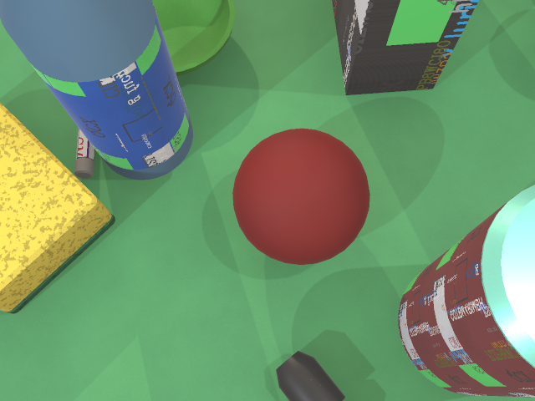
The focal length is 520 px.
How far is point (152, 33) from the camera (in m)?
0.207
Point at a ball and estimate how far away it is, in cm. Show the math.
Location: (301, 196)
Edge pixels: (279, 261), (322, 132)
Size in the image = sqrt((322 - 279)**2 + (261 - 132)**2) = 136 px
Actual size ~ 6.3 cm
Depth = focal length * actual size / size in the image = 520 * 6.3 / 136 = 24.1 cm
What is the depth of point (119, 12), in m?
0.184
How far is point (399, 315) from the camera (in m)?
0.257
